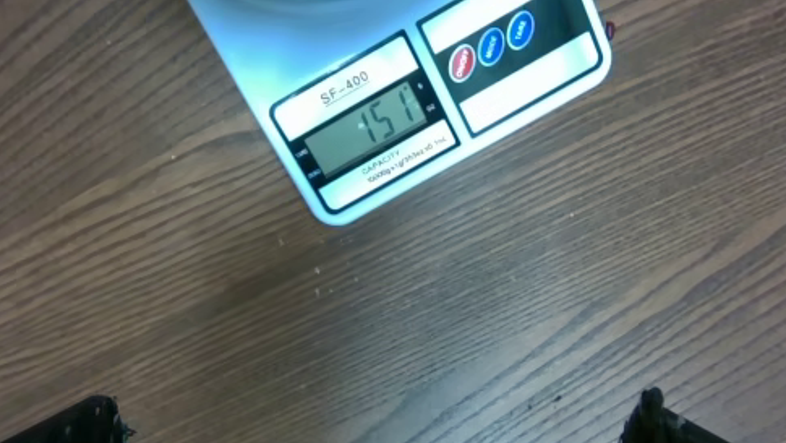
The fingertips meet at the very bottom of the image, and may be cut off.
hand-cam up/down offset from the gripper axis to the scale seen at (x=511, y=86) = 1.2 inches up
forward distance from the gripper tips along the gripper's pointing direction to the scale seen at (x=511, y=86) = 6.7 inches
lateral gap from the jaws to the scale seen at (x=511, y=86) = 2.3 inches right
